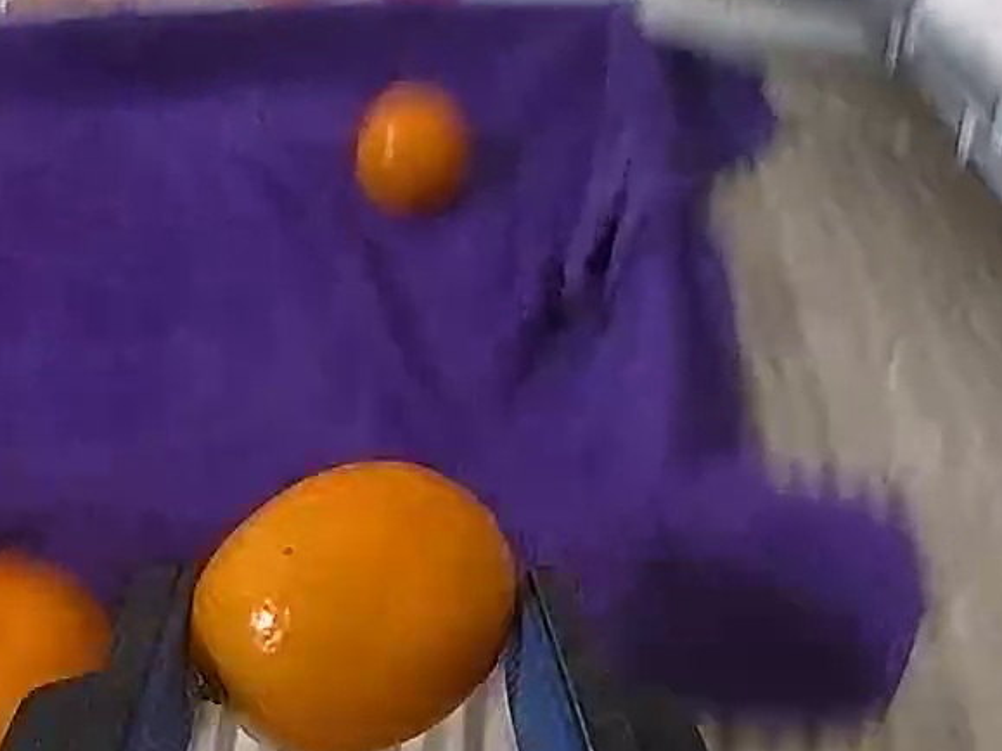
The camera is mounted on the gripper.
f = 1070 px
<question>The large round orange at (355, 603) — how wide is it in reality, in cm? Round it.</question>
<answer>3 cm.</answer>
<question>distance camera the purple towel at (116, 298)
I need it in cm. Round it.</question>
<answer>29 cm.</answer>
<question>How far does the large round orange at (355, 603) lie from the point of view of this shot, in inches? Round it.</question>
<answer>4 in.</answer>
